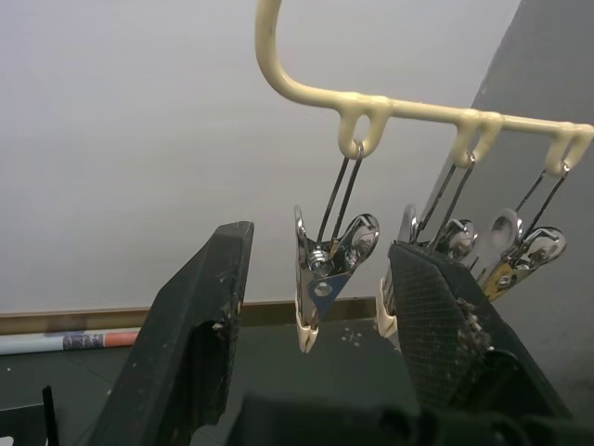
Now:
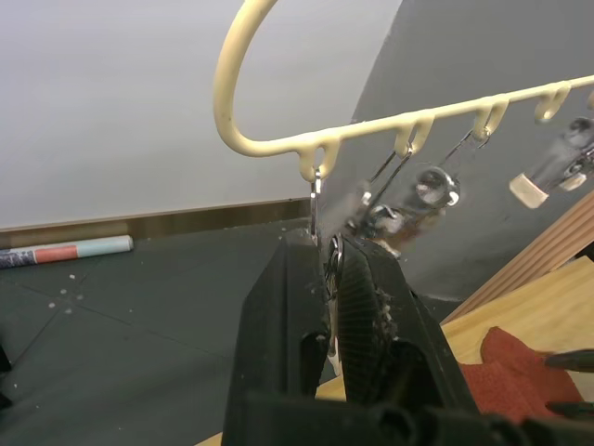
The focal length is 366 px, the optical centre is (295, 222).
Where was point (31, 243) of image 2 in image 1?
[104, 327]
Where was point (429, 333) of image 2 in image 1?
on the gripper
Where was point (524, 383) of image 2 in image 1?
out of view
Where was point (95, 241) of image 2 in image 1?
hidden
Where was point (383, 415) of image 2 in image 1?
on the gripper
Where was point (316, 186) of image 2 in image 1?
moved
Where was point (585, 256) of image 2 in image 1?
out of view
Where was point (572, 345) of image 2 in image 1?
out of view
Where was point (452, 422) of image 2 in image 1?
on the gripper
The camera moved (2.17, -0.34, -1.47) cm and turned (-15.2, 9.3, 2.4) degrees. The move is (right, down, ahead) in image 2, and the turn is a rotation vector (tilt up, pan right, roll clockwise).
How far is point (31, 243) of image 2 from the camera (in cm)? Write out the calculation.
Match in image 1: (104, 327)
Lens distortion: small
Without the rotation = (104, 327) rotated by (15.2, -9.3, -2.4) degrees = (35, 242)
Parallax in x = 35 − 31 = 4 px, too small to triangulate
Estimated depth ≈ 96.2 cm
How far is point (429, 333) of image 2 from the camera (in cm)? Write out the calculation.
Match in image 1: it moves with the camera, so can't triangulate
Estimated depth ≈ 6.6 cm
